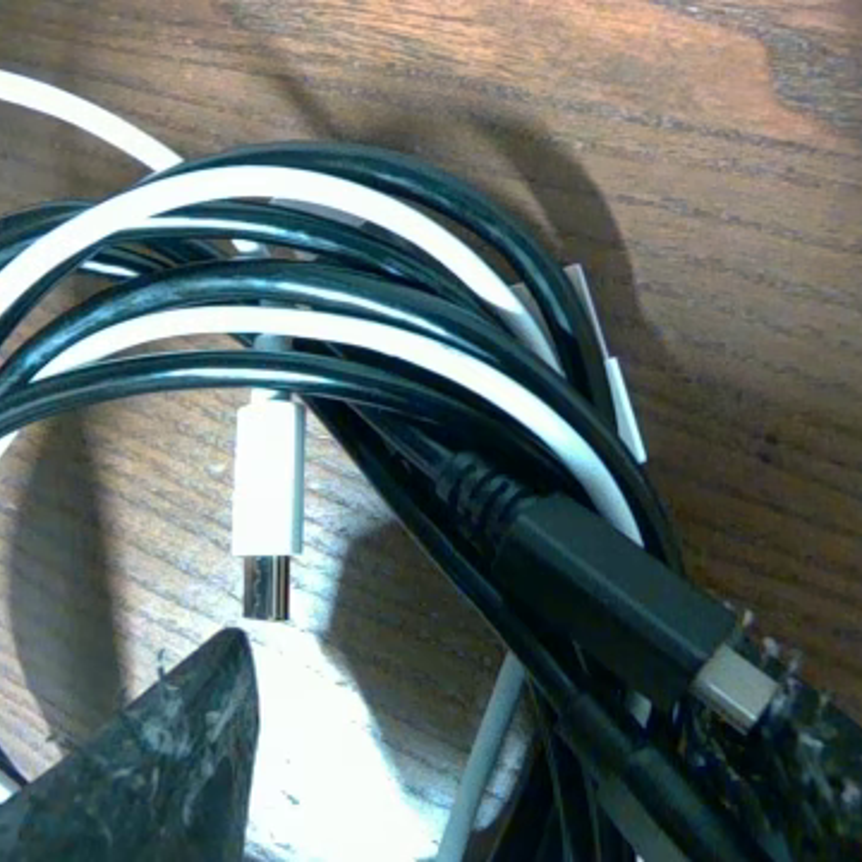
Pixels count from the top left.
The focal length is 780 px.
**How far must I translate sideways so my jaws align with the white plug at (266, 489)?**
Close to 2.0 cm to the left.

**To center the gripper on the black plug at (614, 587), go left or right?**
Right for the black plug at (614, 587).

